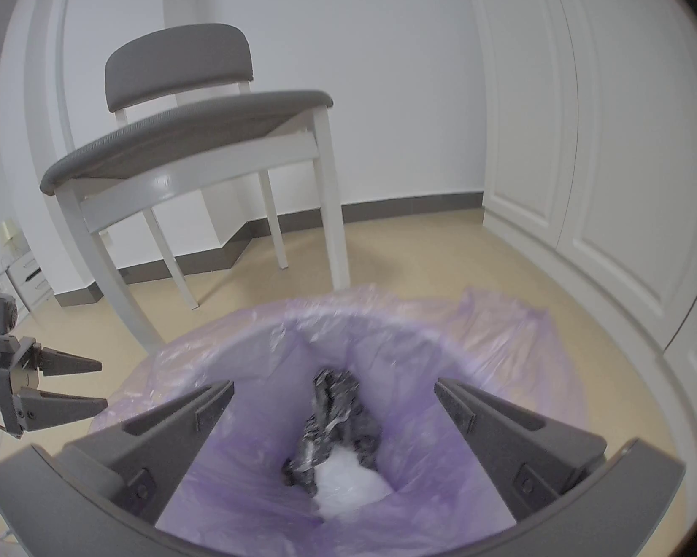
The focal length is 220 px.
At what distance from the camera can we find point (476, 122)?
0.79 meters

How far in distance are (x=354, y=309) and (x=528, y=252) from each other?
0.75m

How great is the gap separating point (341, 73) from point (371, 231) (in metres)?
0.67

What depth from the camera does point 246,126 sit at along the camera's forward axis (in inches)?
10.14

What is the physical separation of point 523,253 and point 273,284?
0.85 metres

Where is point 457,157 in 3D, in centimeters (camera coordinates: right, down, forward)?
(51.5, -55.8, 88.3)

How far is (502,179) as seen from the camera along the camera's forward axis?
2.131 feet

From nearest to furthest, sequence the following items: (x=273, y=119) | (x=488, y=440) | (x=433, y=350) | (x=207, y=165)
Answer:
1. (x=488, y=440)
2. (x=433, y=350)
3. (x=207, y=165)
4. (x=273, y=119)

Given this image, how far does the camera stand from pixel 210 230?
69.7 centimetres

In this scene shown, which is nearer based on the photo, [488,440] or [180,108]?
[488,440]

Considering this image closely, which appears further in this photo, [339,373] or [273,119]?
[273,119]

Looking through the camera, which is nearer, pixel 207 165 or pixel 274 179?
pixel 207 165

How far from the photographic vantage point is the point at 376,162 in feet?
2.89

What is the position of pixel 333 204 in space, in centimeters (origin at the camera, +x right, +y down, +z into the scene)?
(-2.2, -11.4, 32.8)

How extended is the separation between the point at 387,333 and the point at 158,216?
94.3 cm

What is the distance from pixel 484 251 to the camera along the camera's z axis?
2.252 feet

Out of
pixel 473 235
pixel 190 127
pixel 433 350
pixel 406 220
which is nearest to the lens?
pixel 433 350

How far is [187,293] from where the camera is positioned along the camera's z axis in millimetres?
558

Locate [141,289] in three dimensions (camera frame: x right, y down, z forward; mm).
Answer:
(-919, 56, 727)

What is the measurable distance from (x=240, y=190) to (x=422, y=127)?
0.86 meters

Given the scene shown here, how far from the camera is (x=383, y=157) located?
34.30 inches

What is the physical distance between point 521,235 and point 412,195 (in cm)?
51.0

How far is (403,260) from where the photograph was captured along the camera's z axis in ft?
2.26
